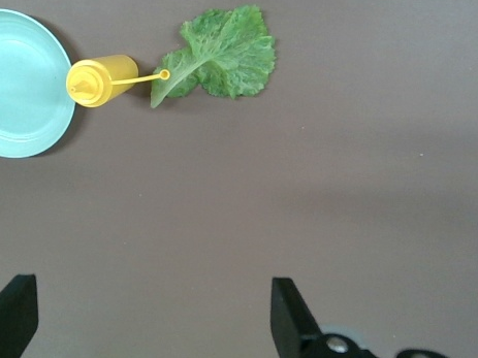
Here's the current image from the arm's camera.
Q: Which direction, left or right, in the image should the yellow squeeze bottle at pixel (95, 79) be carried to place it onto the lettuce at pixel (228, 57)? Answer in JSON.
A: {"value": "right"}
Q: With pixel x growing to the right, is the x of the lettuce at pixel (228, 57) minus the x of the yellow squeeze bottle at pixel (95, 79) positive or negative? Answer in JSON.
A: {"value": "positive"}
